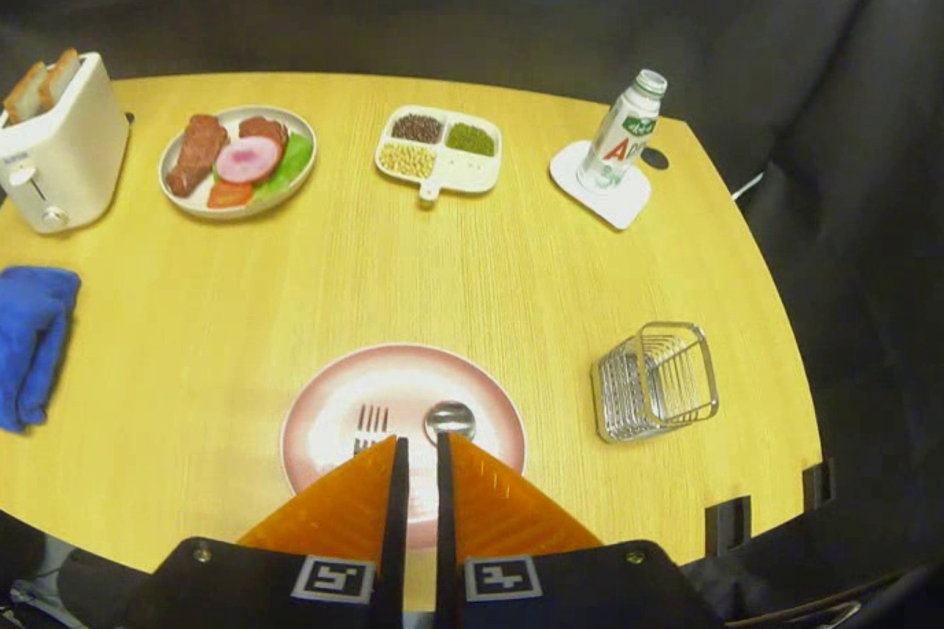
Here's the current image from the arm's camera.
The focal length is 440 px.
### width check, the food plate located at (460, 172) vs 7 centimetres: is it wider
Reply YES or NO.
YES

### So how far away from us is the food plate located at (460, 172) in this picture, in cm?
It's about 53.2 centimetres away.

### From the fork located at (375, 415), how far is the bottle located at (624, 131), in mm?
That's roughly 452 millimetres.

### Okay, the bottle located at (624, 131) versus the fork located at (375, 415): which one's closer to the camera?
It looks like the fork is nearer.

